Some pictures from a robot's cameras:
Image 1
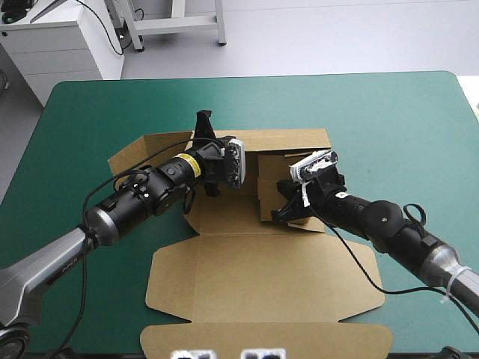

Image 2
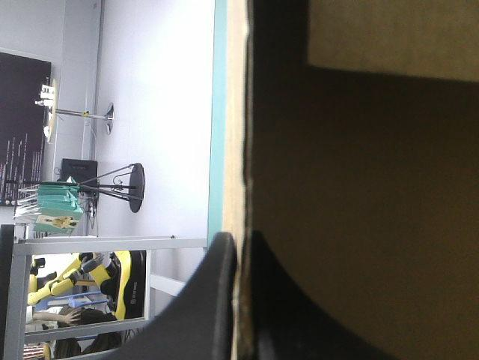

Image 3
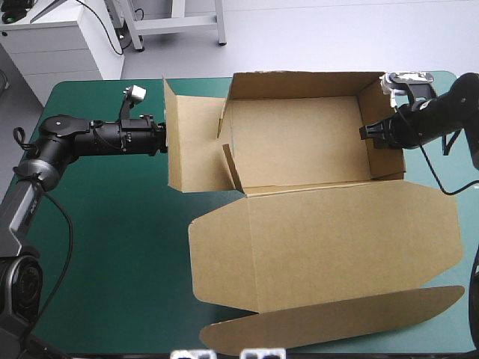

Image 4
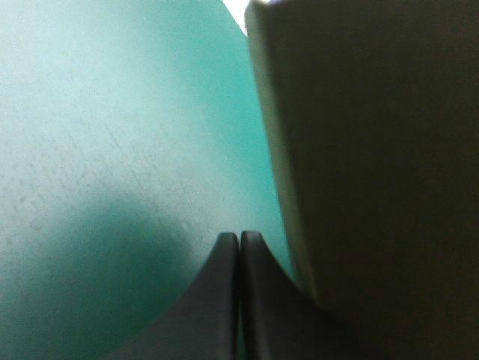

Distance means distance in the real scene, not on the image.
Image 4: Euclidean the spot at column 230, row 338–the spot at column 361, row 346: 0.02 m
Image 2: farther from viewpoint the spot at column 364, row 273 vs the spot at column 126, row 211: the spot at column 126, row 211
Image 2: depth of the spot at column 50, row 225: 2.20 m
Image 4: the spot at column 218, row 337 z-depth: 0.06 m
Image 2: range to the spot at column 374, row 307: 0.15 m
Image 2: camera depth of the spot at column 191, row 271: 2.07 m
